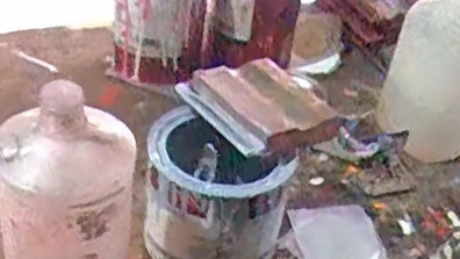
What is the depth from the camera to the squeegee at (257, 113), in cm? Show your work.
Opposite edges: (174, 88), (338, 129)
Physical size parallel to the image plane ~ 13.0 cm
Apparent size = sqrt((338 - 174)**2 + (129 - 88)**2) = 169 px
Focal length ~ 690 px
Distance from the camera = focal length * physical size / apparent size = 690 * 13.0 / 169 = 53.1 cm
